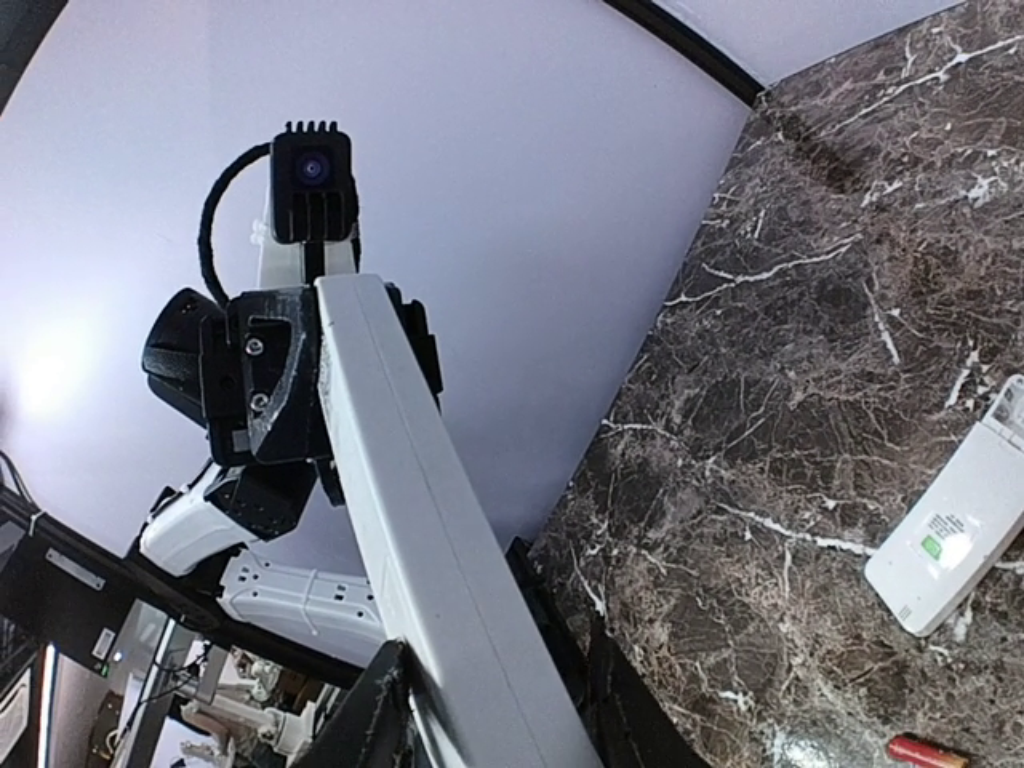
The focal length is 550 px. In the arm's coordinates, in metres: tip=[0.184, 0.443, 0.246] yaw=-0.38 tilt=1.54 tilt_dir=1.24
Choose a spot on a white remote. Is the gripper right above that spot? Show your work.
White remote: at (965, 520)
Going straight down, the gripper lands at: (499, 663)
Error right in the picture ≈ 0.069 m
Error up in the picture ≈ 0.079 m
Picture right, in the arm's axes = (cos(yaw), sin(yaw)) = (cos(-0.38), sin(-0.38)) = (0.929, -0.371)
Picture up, in the arm's axes = (-sin(yaw), cos(yaw)) = (0.371, 0.929)
Move = error right × picture right + error up × picture up = 0.069 × (0.929, -0.371) + 0.079 × (0.371, 0.929) = (0.093, 0.048) m
Goal = tip + move = (0.184, 0.443) + (0.093, 0.048) = (0.277, 0.491) m
Length of the move = √(0.093² + 0.048²) = 0.105 m
Lined up (within 0.02 m)? 0.105 ≥ 0.02, so no
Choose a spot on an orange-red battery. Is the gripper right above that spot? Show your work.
Orange-red battery: at (904, 748)
Going straight down, the gripper lands at: (499, 663)
Error right in the picture ≈ -0.015 m (as if seen from straight overhead; perspective puts the point's pixel right of the landing spot)
Error up in the picture ≈ 0.007 m (as if seen from straight overhead; perspective puts the point's pixel below the landing spot)
Picture right, in the arm's axes = (cos(yaw), sin(yaw)) = (cos(-0.38), sin(-0.38)) = (0.929, -0.371)
Picture up, in the arm's axes = (-sin(yaw), cos(yaw)) = (0.371, 0.929)
Move = error right × picture right + error up × picture up = -0.015 × (0.929, -0.371) + 0.007 × (0.371, 0.929) = (-0.011, 0.012) m
Goal = tip + move = (0.184, 0.443) + (-0.011, 0.012) = (0.173, 0.455) m
Length of the move = √((-0.011)² + 0.012²) = 0.016 m
Lined up (within 0.02 m)? 0.016 < 0.02, so yes
